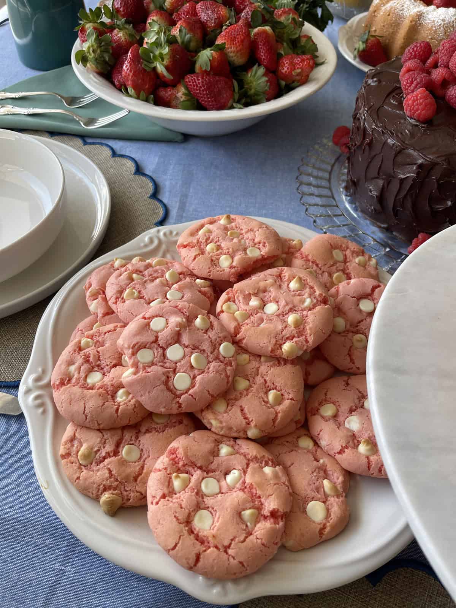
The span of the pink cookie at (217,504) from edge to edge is 8 cm.
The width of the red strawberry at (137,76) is 3 cm.
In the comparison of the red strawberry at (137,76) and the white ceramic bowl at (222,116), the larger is the white ceramic bowl.
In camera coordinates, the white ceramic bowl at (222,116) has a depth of 64 cm.
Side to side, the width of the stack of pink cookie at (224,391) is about 23 cm.
